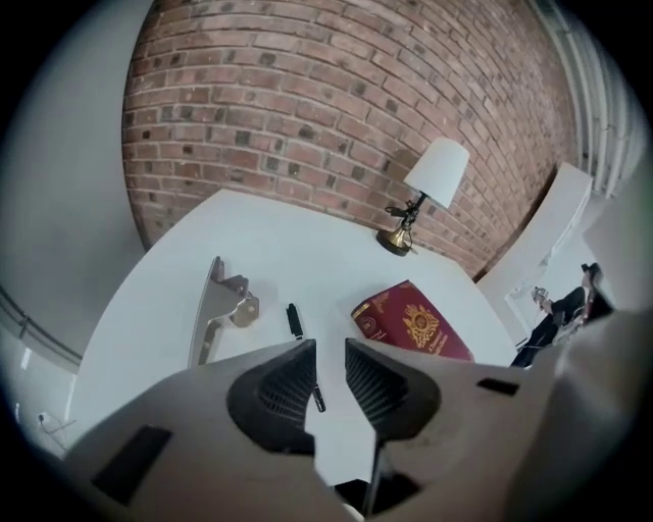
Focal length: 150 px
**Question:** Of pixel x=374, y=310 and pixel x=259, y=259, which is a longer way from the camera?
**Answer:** pixel x=259, y=259

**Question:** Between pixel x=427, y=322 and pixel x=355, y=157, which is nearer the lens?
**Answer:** pixel x=427, y=322

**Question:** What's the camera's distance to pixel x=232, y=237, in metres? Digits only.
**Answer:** 0.283

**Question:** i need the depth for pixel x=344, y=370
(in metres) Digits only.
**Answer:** 0.176

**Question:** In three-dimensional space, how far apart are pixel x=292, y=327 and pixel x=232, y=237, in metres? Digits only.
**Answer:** 0.223

